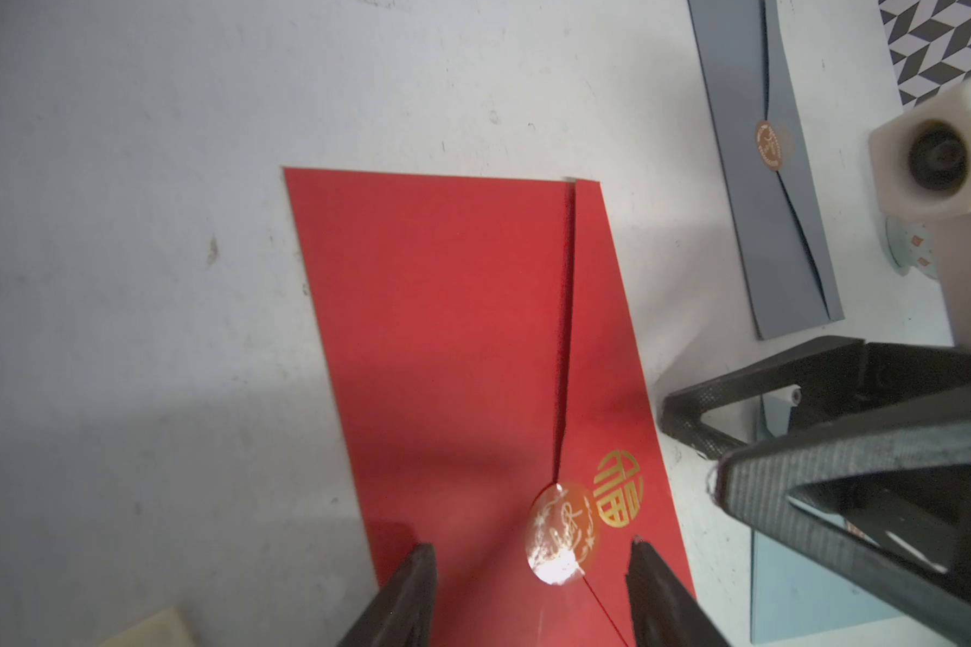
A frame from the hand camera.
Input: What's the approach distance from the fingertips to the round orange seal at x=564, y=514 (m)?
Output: ~0.026 metres
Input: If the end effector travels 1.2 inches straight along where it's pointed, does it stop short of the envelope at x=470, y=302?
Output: Yes
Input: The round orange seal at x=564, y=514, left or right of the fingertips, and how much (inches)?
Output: 0.7 inches right
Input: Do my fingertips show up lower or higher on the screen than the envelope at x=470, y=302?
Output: Lower
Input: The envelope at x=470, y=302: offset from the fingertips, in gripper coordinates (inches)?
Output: 0.6 inches left; 1.8 inches up; 2.0 inches forward
